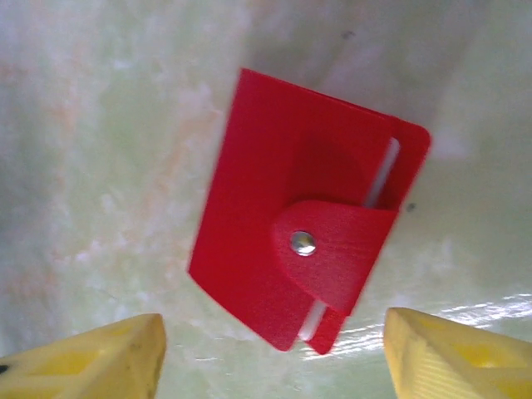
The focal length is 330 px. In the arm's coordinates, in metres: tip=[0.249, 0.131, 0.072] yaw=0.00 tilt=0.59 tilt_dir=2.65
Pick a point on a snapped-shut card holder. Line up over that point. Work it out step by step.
Snapped-shut card holder: at (274, 250)
Going straight down, the gripper lands at: (324, 278)
Offset right in the picture: about -0.022 m
Offset up in the picture: about 0.008 m
Picture right, in the arm's axes = (cos(yaw), sin(yaw)) = (cos(0.00), sin(0.00)) = (1.000, 0.000)
Picture up, in the arm's axes = (-sin(yaw), cos(yaw)) = (0.000, 1.000)
Move = offset right * picture right + offset up * picture up = -0.022 * (1.000, 0.000) + 0.008 * (0.000, 1.000) = (-0.022, 0.008) m
Goal = tip + move = (0.249, 0.131) + (-0.022, 0.008) = (0.227, 0.139) m
Distance to move = sqrt((-0.022)^2 + 0.008^2) = 0.023 m
Lined up already (within 0.02 m)? 0.023 >= 0.02, so no
